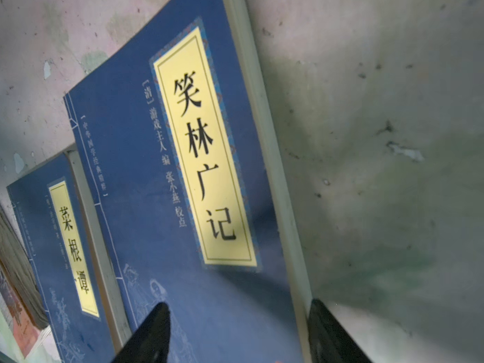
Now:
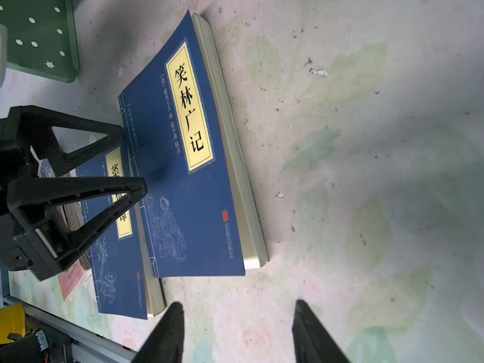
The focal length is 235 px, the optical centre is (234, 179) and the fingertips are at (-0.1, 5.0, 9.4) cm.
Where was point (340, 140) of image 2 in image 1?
[435, 274]
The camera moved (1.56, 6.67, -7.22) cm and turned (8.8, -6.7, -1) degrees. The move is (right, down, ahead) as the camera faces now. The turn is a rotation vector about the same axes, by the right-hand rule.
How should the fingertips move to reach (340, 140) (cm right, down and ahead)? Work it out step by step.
In image 1: (435, 274)
Lens distortion: small
Corrected for the turn = (435, 274) rotated by (-8.8, 6.7, 1) degrees = (507, 340)
Parallax in y = 340 - 140 = 200 px
Pixels from centre = 340 - 179 = 161 px
Depth = (focal length * move down - pixels from centre * move ahead) / parallax = (235 * 6.67 - 161 * (-7.22)) / 200 = (1567.45 - (-1162.42)) / 200 = 2729.87 / 200 = 13.6 cm
Right of the camera: about 6.2 cm
Down from the camera: about -2.1 cm
From the fingertips = (right, down, depth) - fingertips = (6.2, -2.1, 13.6) - (-0.1, 5.0, 9.4) = (6.3, -7.1, 4.2) cm
Would closing now pinch that exact spot? no
